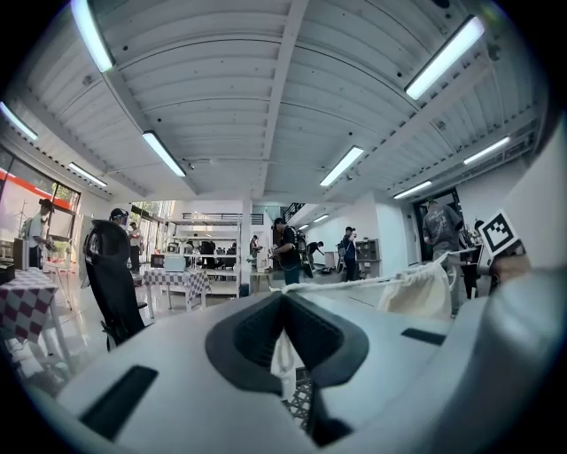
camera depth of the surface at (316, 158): 246 cm.
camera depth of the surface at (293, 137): 197 cm.
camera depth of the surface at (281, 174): 303 cm.
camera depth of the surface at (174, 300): 216 cm.
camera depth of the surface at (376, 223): 348 cm.
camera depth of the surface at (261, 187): 332 cm.
